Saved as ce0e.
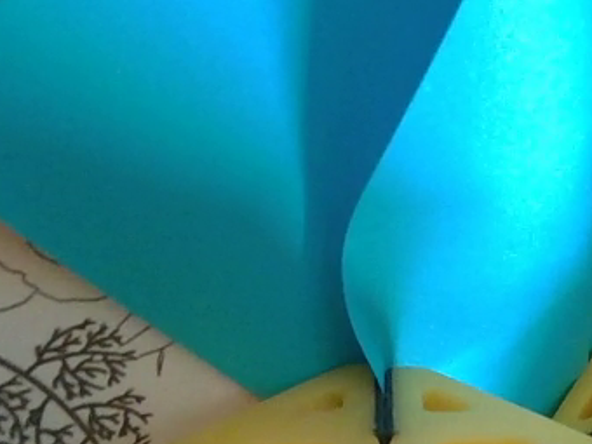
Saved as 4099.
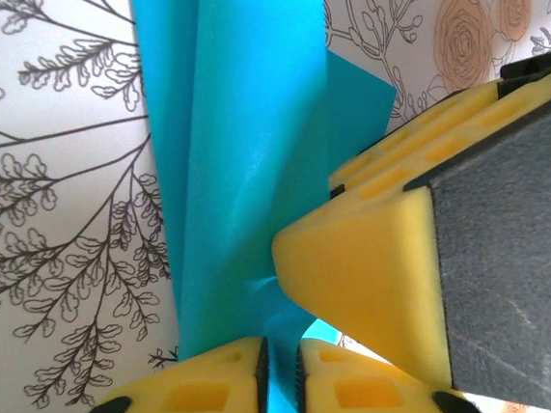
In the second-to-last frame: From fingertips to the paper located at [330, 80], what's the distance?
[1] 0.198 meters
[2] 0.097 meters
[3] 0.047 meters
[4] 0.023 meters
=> [3] 0.047 meters
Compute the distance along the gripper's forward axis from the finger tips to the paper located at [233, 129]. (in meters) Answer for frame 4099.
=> 0.006 meters.
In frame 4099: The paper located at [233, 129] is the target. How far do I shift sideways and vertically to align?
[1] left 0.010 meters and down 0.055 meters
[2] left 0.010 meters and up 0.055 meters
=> [2] left 0.010 meters and up 0.055 meters
